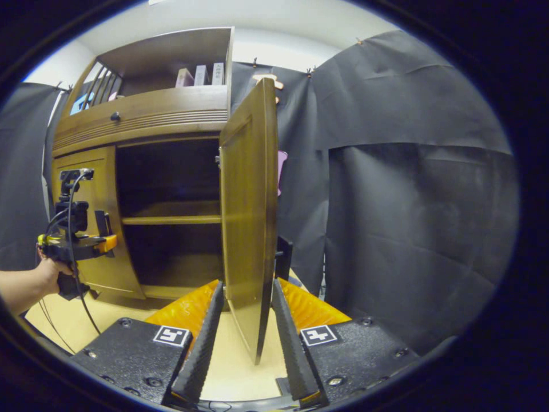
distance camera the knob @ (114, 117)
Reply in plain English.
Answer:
Measured from the camera, the knob @ (114, 117) is 14.2 cm away.
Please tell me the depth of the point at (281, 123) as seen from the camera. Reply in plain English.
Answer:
The distance between the lens and the point at (281, 123) is 69.2 cm.
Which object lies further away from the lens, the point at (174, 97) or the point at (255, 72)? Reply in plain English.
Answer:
Between the point at (255, 72) and the point at (174, 97), the one that lies farther from the camera is the point at (255, 72).
